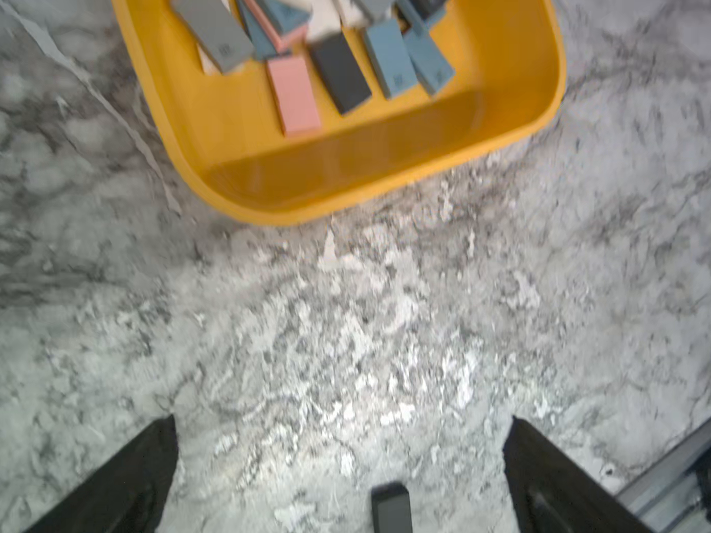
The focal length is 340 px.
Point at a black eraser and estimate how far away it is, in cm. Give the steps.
Pixel: (391, 510)
Edge pixels: (371, 515), (411, 511)
Span in pixels = √((411 − 371)² + (515 − 511)²) = 40 px
Actual span ≈ 2.7 cm
Depth = focal length × actual span / span in pixels = 340 × 2.7 / 40 = 23.0 cm
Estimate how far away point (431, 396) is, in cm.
24.5
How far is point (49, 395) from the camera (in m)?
0.181
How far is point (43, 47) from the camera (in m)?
0.187
